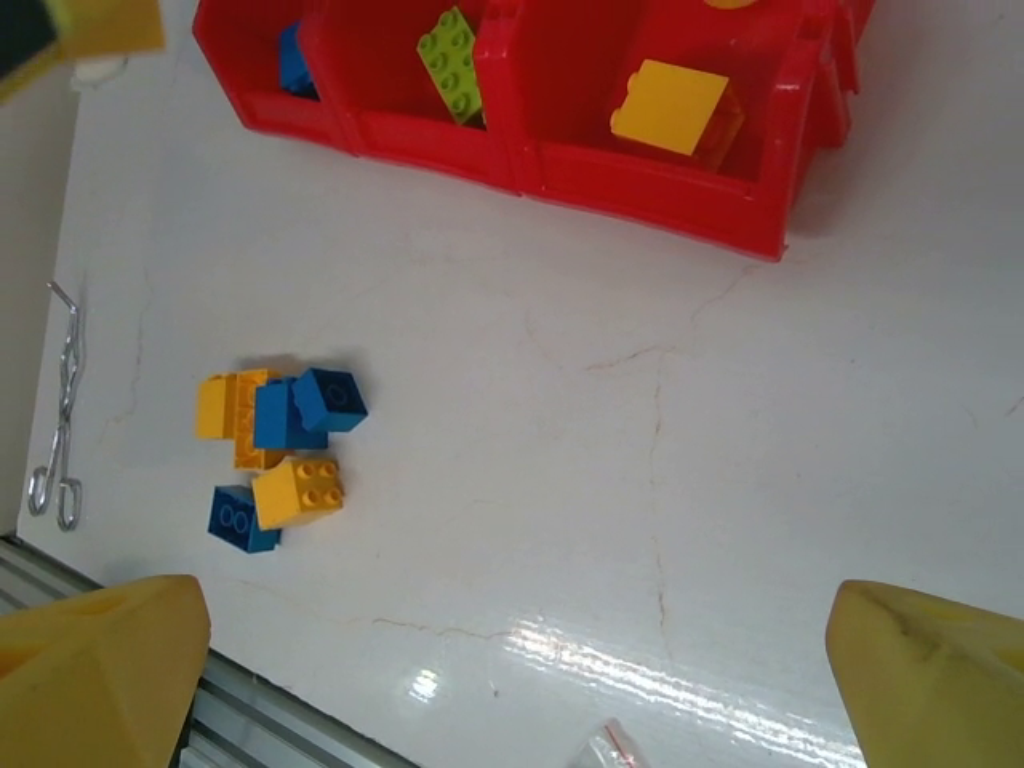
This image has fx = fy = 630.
<question>To slide the yellow brick near (300, 492) to the horizontal centre of the photo, which way should it move, right or left?</question>
<answer>right</answer>
<question>To drag the blue brick near (328, 399) toward the middle of the image, which side of it do you hold, right or left?</question>
<answer>right</answer>
<question>In pixel coordinates with the origin at the top-left and y increasing downward, which has the larger y value: the lime green lego near (445, 47) or the blue brick near (328, 399)?</question>
<answer>the blue brick</answer>
<question>To crop the lime green lego near (445, 47) out of the photo while keeping the yellow brick near (300, 492), which edge should you trim from: bottom or top?</question>
<answer>top</answer>
